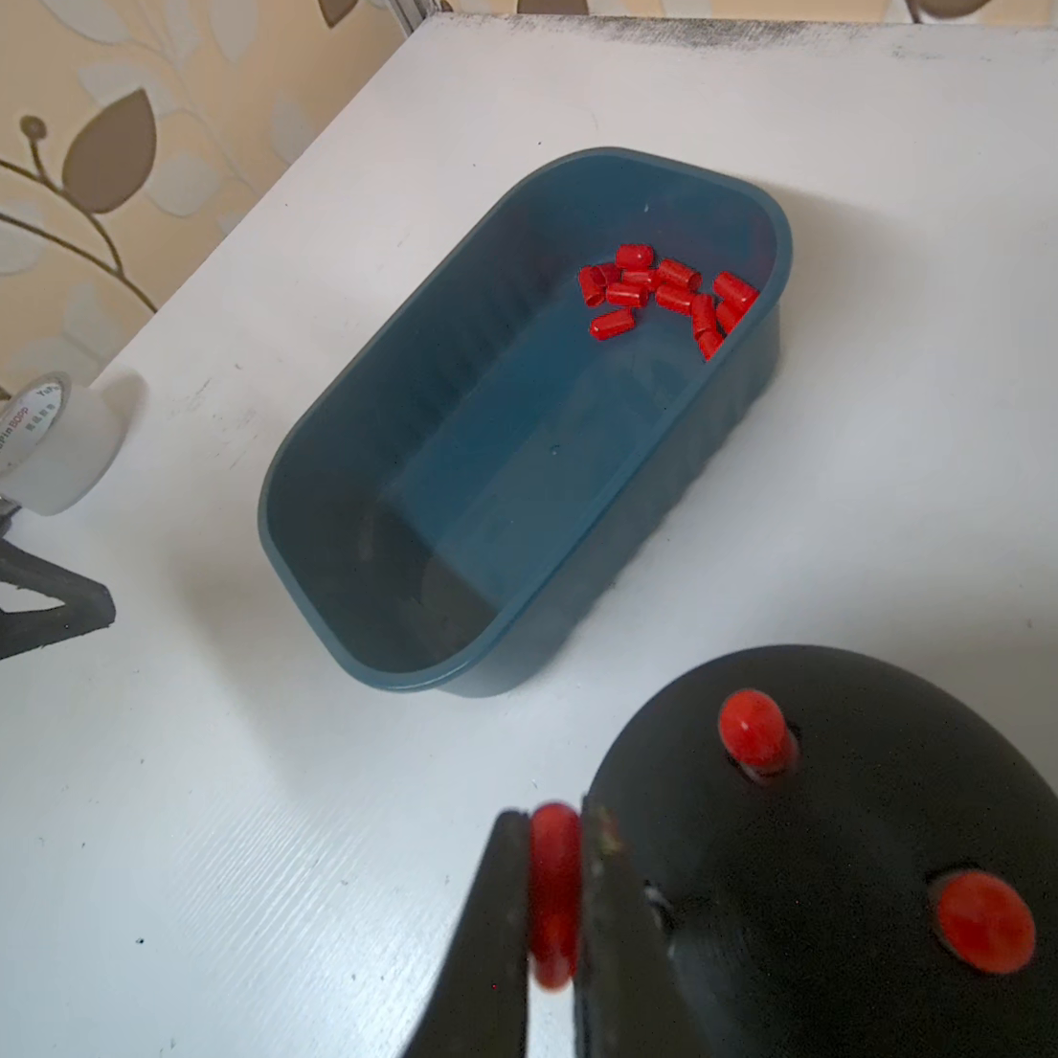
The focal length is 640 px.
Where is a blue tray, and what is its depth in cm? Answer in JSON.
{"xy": [493, 455], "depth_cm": 34.9}
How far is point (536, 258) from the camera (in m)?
0.357
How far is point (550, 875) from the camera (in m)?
0.081
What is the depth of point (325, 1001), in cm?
25.4
